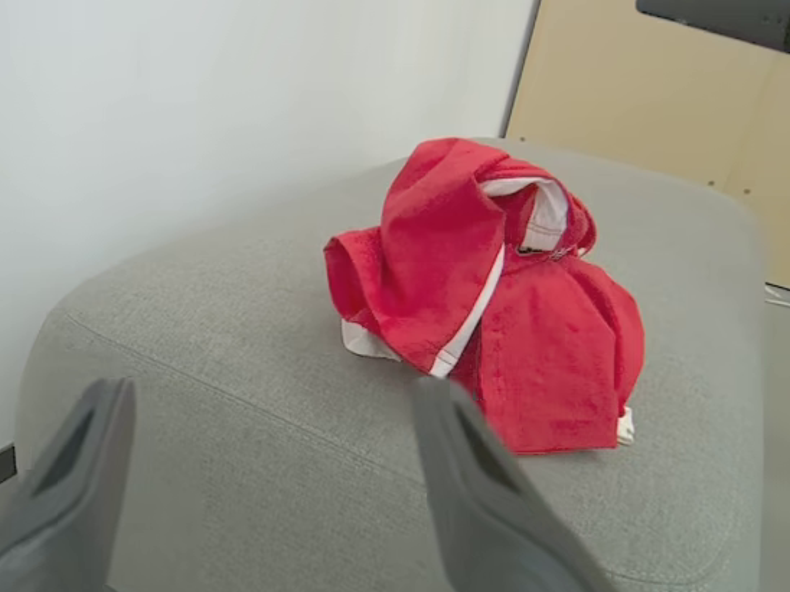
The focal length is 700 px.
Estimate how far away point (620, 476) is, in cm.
43.2
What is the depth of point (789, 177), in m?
1.825
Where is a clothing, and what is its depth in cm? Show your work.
Pixel: (464, 285)
Edges: (382, 219), (636, 378)
Apparent span = sqrt((636 - 382)^2 + (378 - 219)^2) = 300 px
Physical span ≈ 19.0 cm
Depth = focal length * physical span / apparent span = 700 * 19.0 / 300 = 44.3 cm
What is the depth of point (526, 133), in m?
2.012
